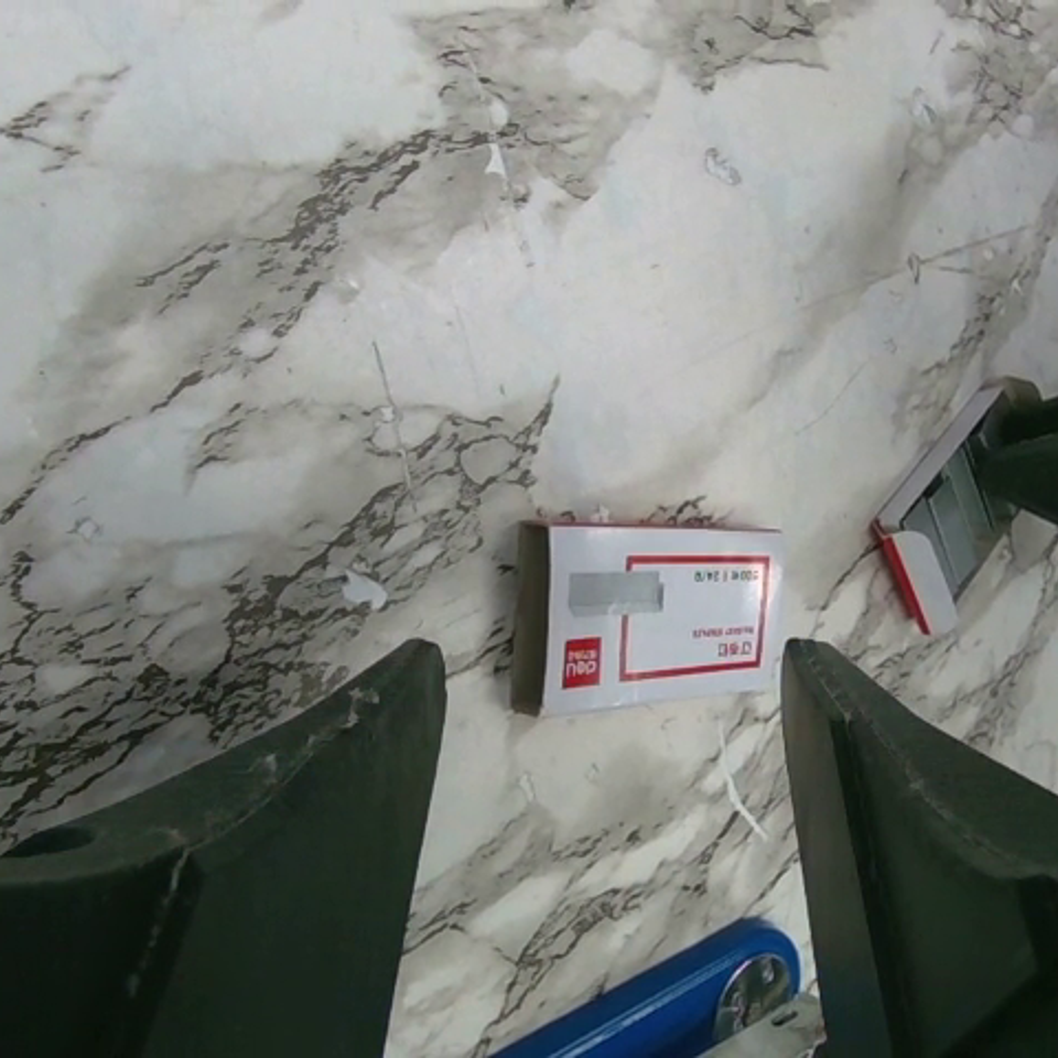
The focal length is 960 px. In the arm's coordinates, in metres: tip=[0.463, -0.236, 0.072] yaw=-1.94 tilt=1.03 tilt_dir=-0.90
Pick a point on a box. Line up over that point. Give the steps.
Box: pixel (644, 627)
Spot straight below the gripper: (456, 628)
Error right in the picture ≈ 0.039 m
Error up in the picture ≈ -0.002 m
Picture right, in the arm's axes = (cos(yaw), sin(yaw)) = (cos(-1.94), sin(-1.94)) = (-0.361, -0.933)
Picture up, in the arm's axes = (-sin(yaw), cos(yaw)) = (0.933, -0.361)
Move = error right × picture right + error up × picture up = 0.039 × (-0.361, -0.933) + (-0.002) × (0.933, -0.361) = (-0.016, -0.036) m
Goal = tip + move = (0.463, -0.236) + (-0.016, -0.036) = (0.447, -0.272) m
Length of the move = √((-0.016)² + (-0.036)²) = 0.039 m
Lined up already (within 0.02 m)? 0.039 ≥ 0.02, so no
